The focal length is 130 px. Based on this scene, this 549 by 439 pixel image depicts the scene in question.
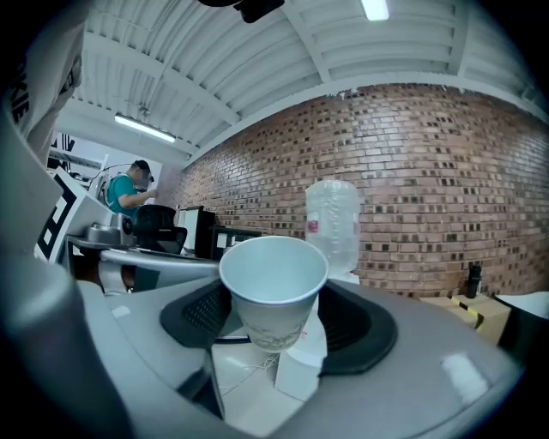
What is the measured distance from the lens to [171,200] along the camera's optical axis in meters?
3.085

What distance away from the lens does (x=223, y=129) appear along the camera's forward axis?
1.998 meters

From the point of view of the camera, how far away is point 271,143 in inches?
49.34

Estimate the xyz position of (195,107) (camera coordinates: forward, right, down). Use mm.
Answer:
(1522, -1288, -1753)

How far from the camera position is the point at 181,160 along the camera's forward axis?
270.1 cm

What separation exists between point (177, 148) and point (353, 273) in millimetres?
3976

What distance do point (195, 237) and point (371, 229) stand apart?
1353mm

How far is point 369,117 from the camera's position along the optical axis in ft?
2.438

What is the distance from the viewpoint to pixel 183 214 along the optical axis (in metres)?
1.336

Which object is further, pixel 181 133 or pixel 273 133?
pixel 181 133

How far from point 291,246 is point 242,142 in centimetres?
180.4

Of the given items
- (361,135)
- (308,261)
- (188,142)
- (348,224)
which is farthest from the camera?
(188,142)

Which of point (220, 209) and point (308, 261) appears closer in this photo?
point (308, 261)

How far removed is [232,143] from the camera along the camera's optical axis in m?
1.687

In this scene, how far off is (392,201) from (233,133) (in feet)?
6.837

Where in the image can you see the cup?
(273, 292)

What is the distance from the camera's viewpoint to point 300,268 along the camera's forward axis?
97mm

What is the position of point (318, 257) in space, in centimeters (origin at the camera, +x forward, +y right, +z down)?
(8.7, 3.1, 2.9)
